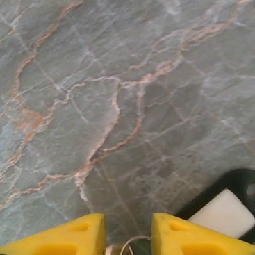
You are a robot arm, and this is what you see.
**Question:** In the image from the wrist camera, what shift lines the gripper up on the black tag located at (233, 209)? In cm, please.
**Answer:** Right by 3.5 centimetres, up by 0.8 centimetres.

